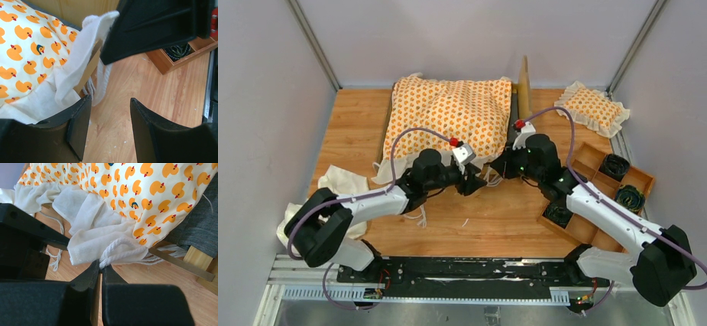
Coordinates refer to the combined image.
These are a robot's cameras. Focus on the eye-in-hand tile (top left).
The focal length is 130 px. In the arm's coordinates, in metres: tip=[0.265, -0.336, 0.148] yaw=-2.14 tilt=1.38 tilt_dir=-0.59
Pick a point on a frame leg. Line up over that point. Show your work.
Frame leg: pixel (91, 66)
Where the gripper would land: (103, 123)
Offset right in the picture ≈ -0.030 m
Offset up in the picture ≈ 0.082 m
Picture right, in the arm's axes = (cos(yaw), sin(yaw)) = (cos(-2.14), sin(-2.14)) = (-0.539, -0.842)
Picture up, in the arm's axes = (-sin(yaw), cos(yaw)) = (0.842, -0.539)
Move = offset right × picture right + offset up × picture up = -0.030 × (-0.539, -0.842) + 0.082 × (0.842, -0.539) = (0.085, -0.019) m
Target = tip + move = (0.265, -0.336) + (0.085, -0.019) = (0.350, -0.355) m
Distance to move = √(0.085² + (-0.019)²) = 0.087 m
Lined up to begin with (within 0.02 m)? 0.087 ≥ 0.02, so no
